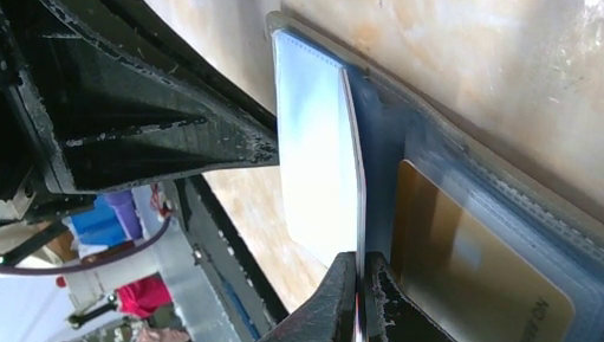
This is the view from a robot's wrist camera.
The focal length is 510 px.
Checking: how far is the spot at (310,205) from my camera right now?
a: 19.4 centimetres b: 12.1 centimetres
a: 19.4 centimetres
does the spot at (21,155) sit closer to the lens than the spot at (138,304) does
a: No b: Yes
b: Yes
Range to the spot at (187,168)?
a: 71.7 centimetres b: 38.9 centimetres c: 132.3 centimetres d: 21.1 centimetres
d: 21.1 centimetres
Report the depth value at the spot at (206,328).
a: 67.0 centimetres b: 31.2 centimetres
a: 67.0 centimetres
